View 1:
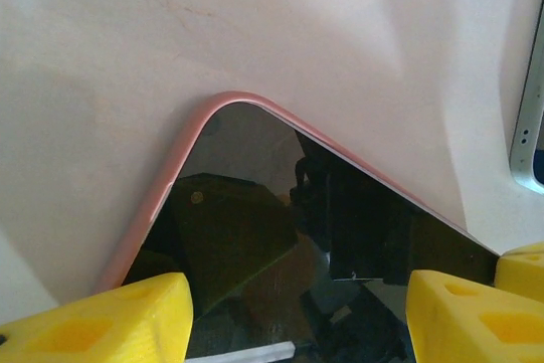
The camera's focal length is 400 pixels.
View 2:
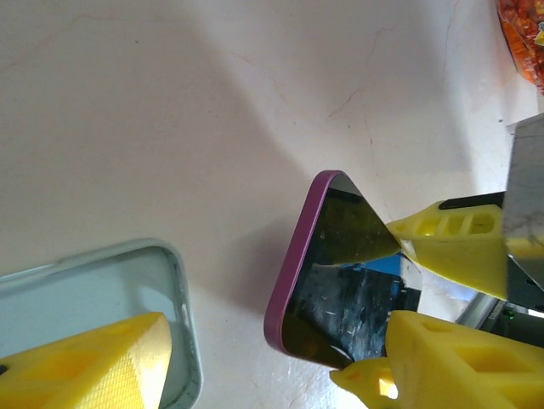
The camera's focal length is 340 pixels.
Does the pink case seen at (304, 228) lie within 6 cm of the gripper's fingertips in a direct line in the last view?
Yes

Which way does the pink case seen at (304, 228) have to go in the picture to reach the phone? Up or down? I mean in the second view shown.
Down

